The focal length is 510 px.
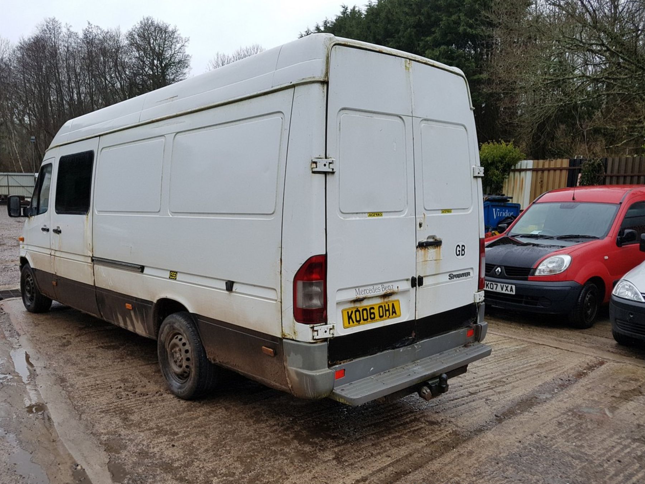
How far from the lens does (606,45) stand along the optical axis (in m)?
14.9

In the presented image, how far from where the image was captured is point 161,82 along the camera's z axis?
38.9m

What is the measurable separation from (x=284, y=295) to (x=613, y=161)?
42.9 feet

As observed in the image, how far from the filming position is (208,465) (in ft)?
10.9

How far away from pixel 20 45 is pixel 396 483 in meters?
52.7

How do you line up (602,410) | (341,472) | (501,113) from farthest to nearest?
(501,113) > (602,410) > (341,472)

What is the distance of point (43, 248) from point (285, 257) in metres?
4.91

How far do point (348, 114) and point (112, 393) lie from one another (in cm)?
326

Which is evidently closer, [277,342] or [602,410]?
[277,342]

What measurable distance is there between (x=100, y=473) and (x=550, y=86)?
17.2m

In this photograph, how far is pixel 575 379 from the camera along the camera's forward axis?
488cm

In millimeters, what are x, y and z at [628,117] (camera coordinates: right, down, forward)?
(9741, -3964, 16210)

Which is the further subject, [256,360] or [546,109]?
[546,109]

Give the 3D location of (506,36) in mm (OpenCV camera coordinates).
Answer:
(7352, -8227, 20278)

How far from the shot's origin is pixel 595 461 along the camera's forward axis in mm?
3382

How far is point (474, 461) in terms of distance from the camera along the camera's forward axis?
3363 mm

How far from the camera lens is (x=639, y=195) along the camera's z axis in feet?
24.6

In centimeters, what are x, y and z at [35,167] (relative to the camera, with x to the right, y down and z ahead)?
(-2585, -671, 4510)

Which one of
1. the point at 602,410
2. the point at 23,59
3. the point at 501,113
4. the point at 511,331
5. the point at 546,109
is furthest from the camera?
the point at 23,59

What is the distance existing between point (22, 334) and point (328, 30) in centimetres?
3007

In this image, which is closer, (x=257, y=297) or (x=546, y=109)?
(x=257, y=297)

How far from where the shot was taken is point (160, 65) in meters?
39.4

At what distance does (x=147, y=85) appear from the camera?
39.4m
